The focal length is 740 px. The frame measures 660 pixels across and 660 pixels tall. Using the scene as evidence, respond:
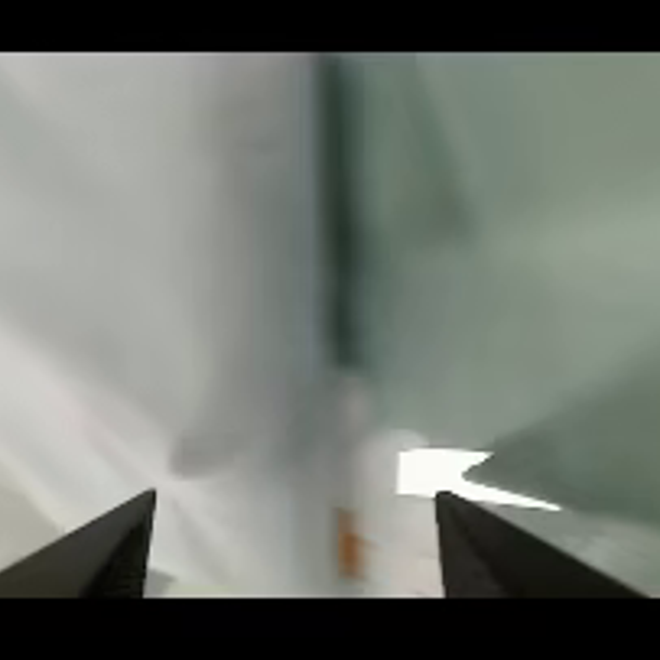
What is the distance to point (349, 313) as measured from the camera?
17.5 cm

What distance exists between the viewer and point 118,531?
16.0 centimetres

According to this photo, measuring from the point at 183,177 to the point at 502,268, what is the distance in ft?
0.284

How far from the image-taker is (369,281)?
16.7 centimetres

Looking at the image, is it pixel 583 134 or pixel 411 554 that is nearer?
pixel 583 134

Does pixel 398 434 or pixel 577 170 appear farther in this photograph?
pixel 398 434

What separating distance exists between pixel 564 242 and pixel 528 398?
0.035 m

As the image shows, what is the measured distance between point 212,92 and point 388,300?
62 mm

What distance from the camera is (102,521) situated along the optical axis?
0.165 m

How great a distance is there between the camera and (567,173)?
13.0cm

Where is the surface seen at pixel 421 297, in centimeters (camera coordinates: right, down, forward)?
(1.9, -0.7, 16.1)

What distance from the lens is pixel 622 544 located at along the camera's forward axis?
156mm

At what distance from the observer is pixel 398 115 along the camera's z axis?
0.146 metres

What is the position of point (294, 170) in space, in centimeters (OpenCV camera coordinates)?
(-0.8, -3.5, 16.7)

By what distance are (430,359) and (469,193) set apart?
1.57 inches

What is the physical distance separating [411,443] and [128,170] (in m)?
0.104

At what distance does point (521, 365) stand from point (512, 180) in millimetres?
38

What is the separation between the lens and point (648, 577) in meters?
0.156

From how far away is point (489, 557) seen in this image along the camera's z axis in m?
0.157

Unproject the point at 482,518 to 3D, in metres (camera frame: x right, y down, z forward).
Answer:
(0.035, 0.043, 0.172)
